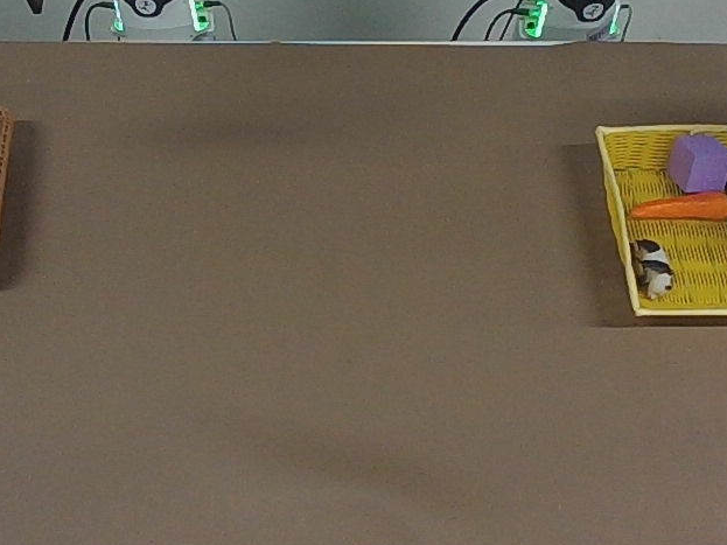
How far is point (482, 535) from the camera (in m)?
0.79
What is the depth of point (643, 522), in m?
0.80
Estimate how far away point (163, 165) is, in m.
1.09
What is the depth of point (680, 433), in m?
0.86
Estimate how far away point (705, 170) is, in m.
1.01
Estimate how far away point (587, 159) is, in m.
1.10
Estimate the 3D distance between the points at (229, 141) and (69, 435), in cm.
47.1
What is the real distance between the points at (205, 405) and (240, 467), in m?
0.09
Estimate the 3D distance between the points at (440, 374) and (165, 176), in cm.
49.6
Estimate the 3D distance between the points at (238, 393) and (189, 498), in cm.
12.9
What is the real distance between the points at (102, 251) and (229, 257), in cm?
17.8
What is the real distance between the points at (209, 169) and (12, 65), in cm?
41.8
